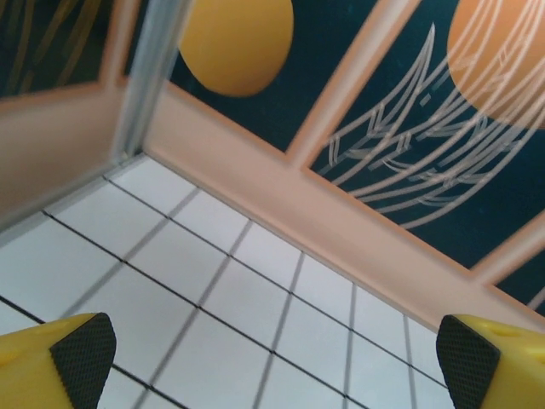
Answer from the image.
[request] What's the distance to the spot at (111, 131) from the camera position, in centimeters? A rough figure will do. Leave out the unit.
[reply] 50
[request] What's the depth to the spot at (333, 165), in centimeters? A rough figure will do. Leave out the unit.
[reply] 51
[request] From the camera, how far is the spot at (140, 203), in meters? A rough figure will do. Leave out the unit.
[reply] 0.46
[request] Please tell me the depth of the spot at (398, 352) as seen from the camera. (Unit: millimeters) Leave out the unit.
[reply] 482
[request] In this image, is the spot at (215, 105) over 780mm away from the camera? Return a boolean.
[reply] False
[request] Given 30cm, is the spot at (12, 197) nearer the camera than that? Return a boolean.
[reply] False
